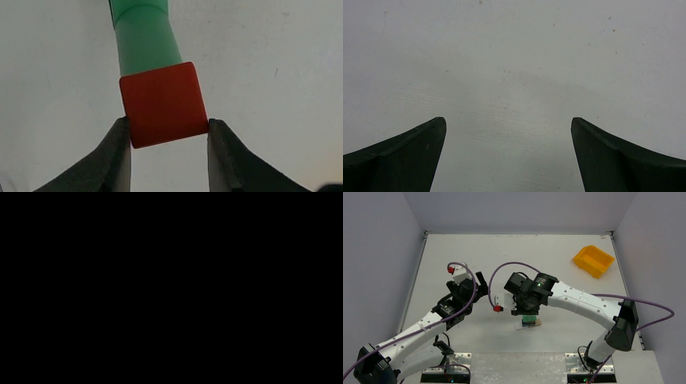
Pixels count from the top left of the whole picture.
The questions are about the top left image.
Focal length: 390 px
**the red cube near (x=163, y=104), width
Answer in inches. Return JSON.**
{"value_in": 1.1}

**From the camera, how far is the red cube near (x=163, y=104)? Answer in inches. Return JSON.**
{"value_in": 5.5}

